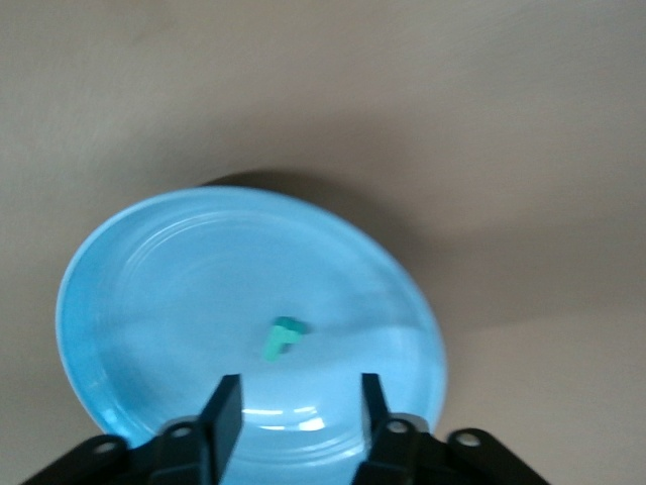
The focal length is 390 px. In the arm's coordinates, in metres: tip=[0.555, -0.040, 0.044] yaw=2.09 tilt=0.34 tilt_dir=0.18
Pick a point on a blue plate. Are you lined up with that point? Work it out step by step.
Blue plate: at (174, 295)
Going straight down, the gripper lands at: (315, 333)
Offset right in the picture ≈ -0.074 m
Offset up in the picture ≈ 0.020 m
Picture right, in the arm's axes = (cos(yaw), sin(yaw)) = (cos(2.09), sin(2.09)) = (-0.496, 0.868)
Picture up, in the arm's axes = (-sin(yaw), cos(yaw)) = (-0.868, -0.496)
Move = offset right × picture right + offset up × picture up = -0.074 × (-0.496, 0.868) + 0.020 × (-0.868, -0.496) = (0.019, -0.074) m
Target = tip + move = (0.555, -0.040) + (0.019, -0.074) = (0.574, -0.114) m
Distance to move = √(0.019² + (-0.074)²) = 0.076 m
Lined up (within 0.02 m)? 0.076 ≥ 0.02, so no
